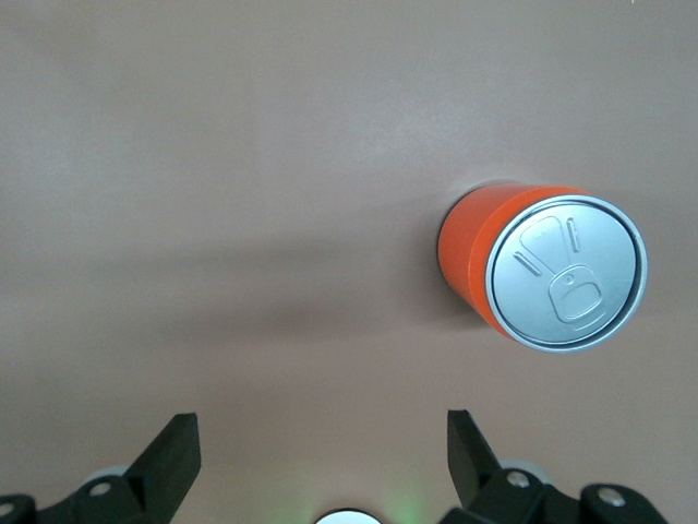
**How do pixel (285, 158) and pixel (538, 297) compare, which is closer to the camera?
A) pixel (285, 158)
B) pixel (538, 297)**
B) pixel (538, 297)

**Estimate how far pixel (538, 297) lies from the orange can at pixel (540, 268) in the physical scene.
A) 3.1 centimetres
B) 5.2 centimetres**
A) 3.1 centimetres

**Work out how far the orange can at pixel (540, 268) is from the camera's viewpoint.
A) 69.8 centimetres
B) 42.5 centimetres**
B) 42.5 centimetres

